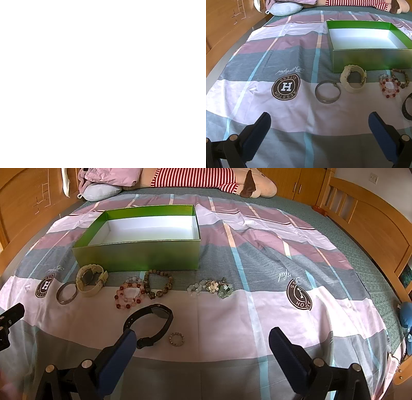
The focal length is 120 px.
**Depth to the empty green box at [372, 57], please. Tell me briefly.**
The empty green box at [372, 57] sits about 25.6 centimetres away.

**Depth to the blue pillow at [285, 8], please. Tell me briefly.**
The blue pillow at [285, 8] sits about 69.3 centimetres away.

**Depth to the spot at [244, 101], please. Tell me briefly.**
The spot at [244, 101] sits about 27.9 centimetres away.

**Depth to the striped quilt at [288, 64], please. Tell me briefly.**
The striped quilt at [288, 64] sits about 35.1 centimetres away.

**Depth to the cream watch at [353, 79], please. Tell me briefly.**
The cream watch at [353, 79] sits about 28.2 centimetres away.

